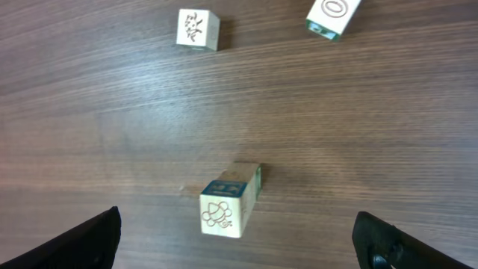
<question>How far in front of the tool tip does the pale wooden cube at [229, 195] sit along the gripper's pointing direction, ignoring sideways offset? Measure in millimeters. Return JSON.</question>
<answer>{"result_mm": 65}</answer>
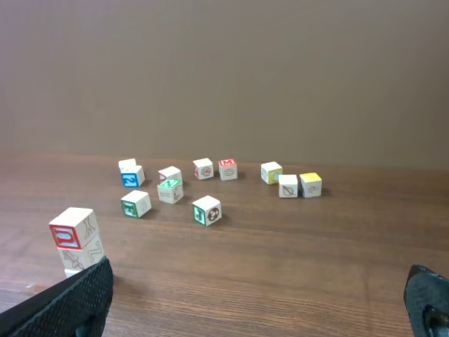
<question>How far in front of the tool tip does the red-faced cube at [73, 226] sit along the gripper's pointing direction, ignoring sideways offset? Measure in millimeters. Return JSON.</question>
<answer>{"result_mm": 171}</answer>
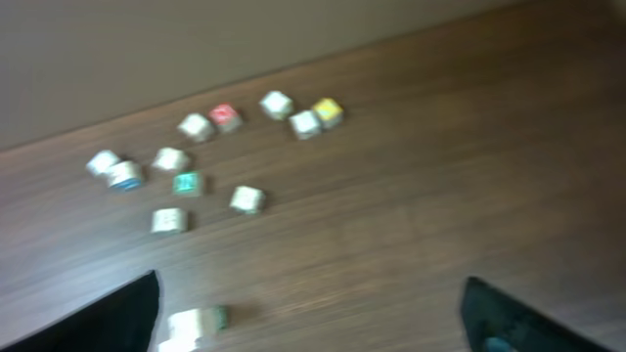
<question>How far in front of the tool tip does the red-faced cube at [225, 116] sit along the gripper's pointing direction, ignoring sideways offset? Measure in millimeters. Return JSON.</question>
<answer>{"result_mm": 421}</answer>
